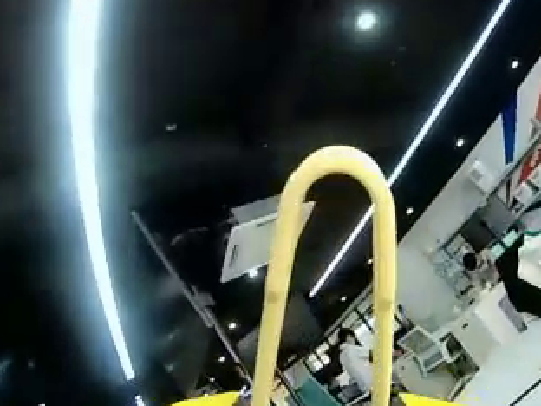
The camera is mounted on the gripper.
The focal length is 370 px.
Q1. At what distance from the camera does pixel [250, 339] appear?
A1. 213.0cm

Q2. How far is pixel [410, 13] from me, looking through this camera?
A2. 268.5cm

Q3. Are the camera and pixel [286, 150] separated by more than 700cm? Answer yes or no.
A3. No

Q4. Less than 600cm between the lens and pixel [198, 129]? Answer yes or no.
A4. Yes

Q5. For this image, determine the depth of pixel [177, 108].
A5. 244.2cm

